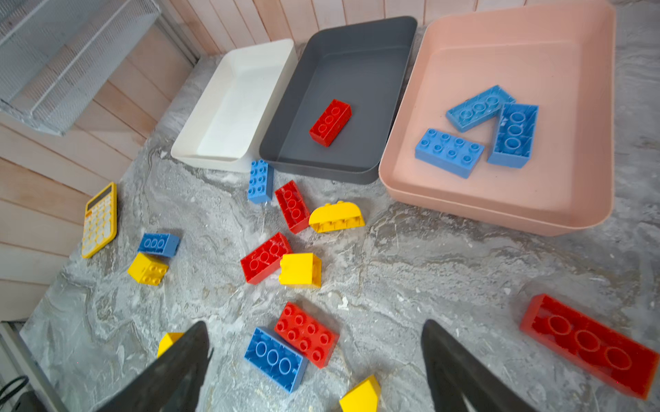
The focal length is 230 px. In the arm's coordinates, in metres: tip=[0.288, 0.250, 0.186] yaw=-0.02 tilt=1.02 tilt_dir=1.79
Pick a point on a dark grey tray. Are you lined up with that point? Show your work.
Dark grey tray: at (354, 60)
Where the gripper would land if lowered straight down: (372, 334)
Gap right in the picture ≈ 0.022 m (as if seen from straight overhead; perspective puts the point's pixel left of the landing spot)
Gap up in the picture ≈ 0.407 m
Picture right, in the arm's axes = (cos(yaw), sin(yaw)) = (cos(-0.02), sin(-0.02)) = (1.000, -0.020)
Picture up, in the arm's axes = (-sin(yaw), cos(yaw)) = (0.020, 1.000)
Move = gap right · picture right + gap up · picture up = 0.022 · (1.000, -0.020) + 0.407 · (0.020, 1.000) = (0.030, 0.407) m
Target = tip + move = (0.288, 0.250) + (0.030, 0.407) = (0.318, 0.657) m
Length of the move = √(0.030² + 0.407²) = 0.408 m
Lined up (within 0.02 m)? 0.408 ≥ 0.02, so no
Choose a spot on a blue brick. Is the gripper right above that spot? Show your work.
Blue brick: at (477, 109)
Where the gripper would land if lowered straight down: (372, 334)
Gap right in the picture ≈ 0.160 m
Gap up in the picture ≈ 0.227 m
Picture right, in the arm's axes = (cos(yaw), sin(yaw)) = (cos(-0.02), sin(-0.02)) = (1.000, -0.020)
Picture up, in the arm's axes = (-sin(yaw), cos(yaw)) = (0.020, 1.000)
Move = gap right · picture right + gap up · picture up = 0.160 · (1.000, -0.020) + 0.227 · (0.020, 1.000) = (0.165, 0.224) m
Target = tip + move = (0.288, 0.250) + (0.165, 0.224) = (0.453, 0.474) m
Length of the move = √(0.165² + 0.224²) = 0.278 m
Lined up (within 0.02 m)? 0.278 ≥ 0.02, so no
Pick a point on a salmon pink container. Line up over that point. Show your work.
Salmon pink container: at (541, 50)
Where the gripper would land if lowered straight down: (372, 334)
Gap right in the picture ≈ 0.256 m
Gap up in the picture ≈ 0.299 m
Picture right, in the arm's axes = (cos(yaw), sin(yaw)) = (cos(-0.02), sin(-0.02)) = (1.000, -0.020)
Picture up, in the arm's axes = (-sin(yaw), cos(yaw)) = (0.020, 1.000)
Move = gap right · picture right + gap up · picture up = 0.256 · (1.000, -0.020) + 0.299 · (0.020, 1.000) = (0.262, 0.294) m
Target = tip + move = (0.288, 0.250) + (0.262, 0.294) = (0.550, 0.544) m
Length of the move = √(0.262² + 0.294²) = 0.394 m
Already lined up (within 0.02 m)? 0.394 ≥ 0.02, so no
